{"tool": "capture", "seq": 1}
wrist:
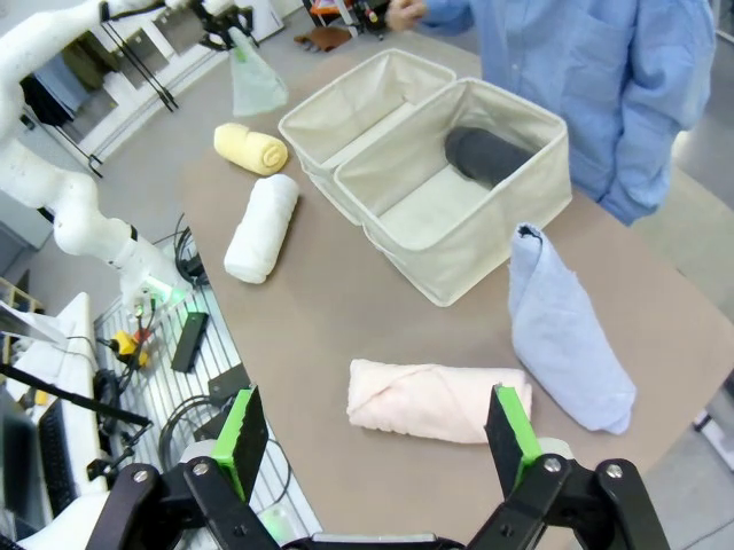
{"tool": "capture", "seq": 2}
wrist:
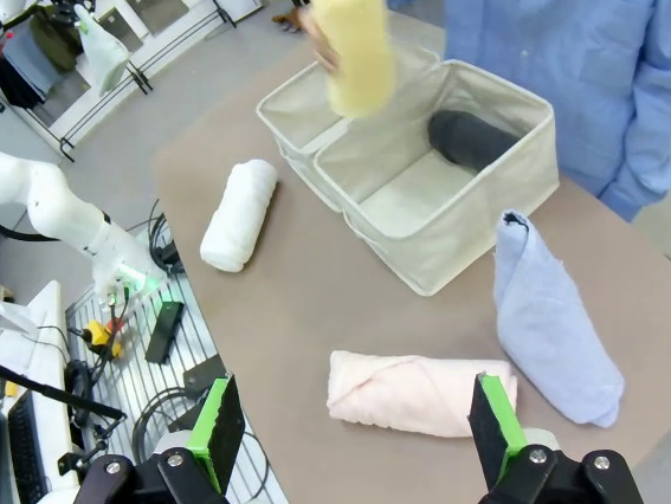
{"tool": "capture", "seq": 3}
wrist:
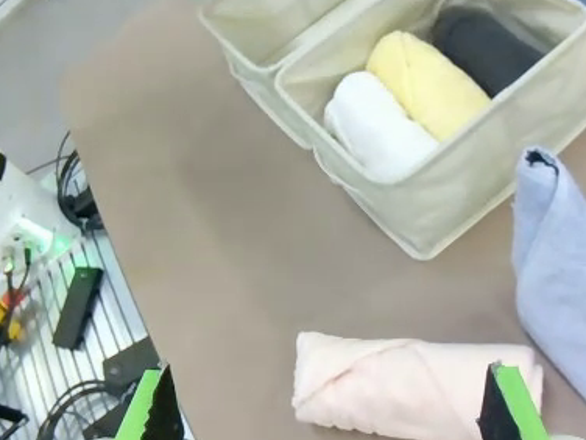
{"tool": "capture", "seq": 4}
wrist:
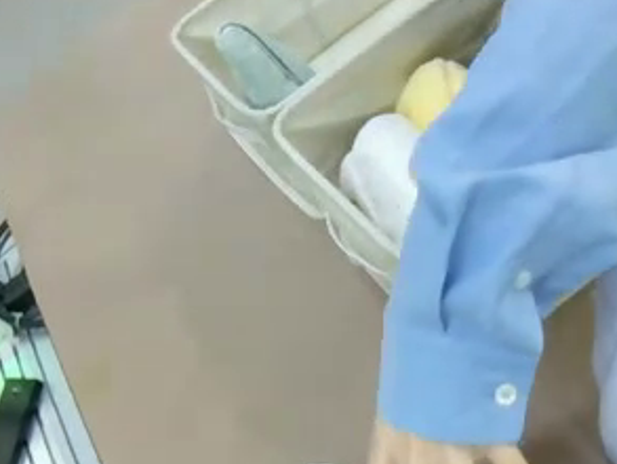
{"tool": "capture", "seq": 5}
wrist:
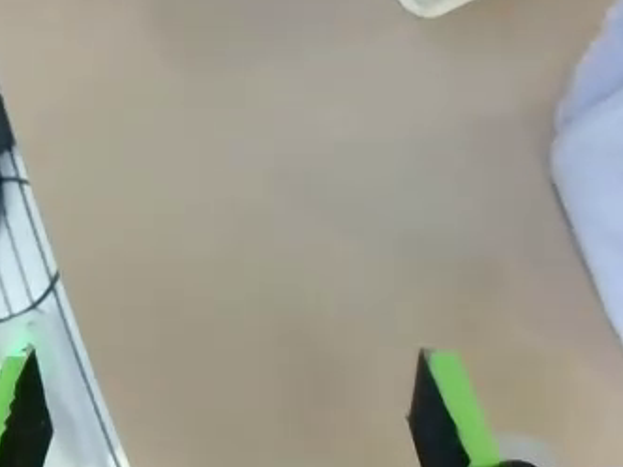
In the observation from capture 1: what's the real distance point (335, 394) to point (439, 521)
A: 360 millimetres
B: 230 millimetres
B
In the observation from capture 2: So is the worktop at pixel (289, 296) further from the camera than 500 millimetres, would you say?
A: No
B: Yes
B
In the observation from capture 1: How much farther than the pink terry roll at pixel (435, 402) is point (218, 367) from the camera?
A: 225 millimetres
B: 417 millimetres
B
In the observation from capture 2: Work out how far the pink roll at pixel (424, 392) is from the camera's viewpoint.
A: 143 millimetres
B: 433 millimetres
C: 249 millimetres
B
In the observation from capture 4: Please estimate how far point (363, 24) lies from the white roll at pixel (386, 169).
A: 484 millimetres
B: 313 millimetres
B
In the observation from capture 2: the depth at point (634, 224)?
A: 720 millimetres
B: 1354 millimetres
B
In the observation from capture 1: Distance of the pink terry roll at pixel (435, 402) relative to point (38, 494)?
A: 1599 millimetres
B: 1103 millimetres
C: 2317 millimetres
B
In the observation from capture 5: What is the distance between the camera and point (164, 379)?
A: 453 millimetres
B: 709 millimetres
A
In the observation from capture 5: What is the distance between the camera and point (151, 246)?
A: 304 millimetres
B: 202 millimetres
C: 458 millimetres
C
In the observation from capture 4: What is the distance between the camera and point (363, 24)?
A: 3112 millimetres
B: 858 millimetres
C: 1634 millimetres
B
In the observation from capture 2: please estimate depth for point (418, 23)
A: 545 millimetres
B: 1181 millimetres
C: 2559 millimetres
C
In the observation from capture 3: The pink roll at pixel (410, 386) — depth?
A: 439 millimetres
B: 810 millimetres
A
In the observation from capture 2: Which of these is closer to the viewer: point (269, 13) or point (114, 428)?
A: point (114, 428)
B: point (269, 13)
A
